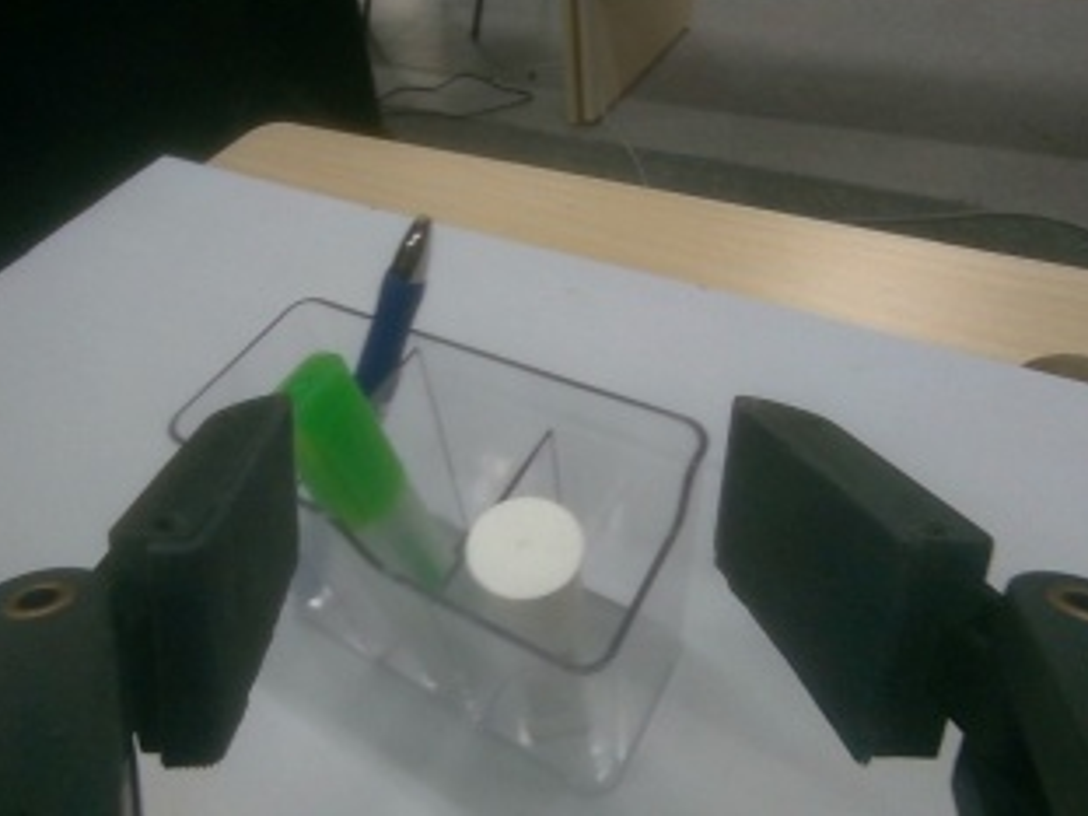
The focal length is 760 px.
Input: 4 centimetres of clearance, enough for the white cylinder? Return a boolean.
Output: true
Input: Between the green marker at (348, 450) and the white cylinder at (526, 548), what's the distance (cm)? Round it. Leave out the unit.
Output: 5
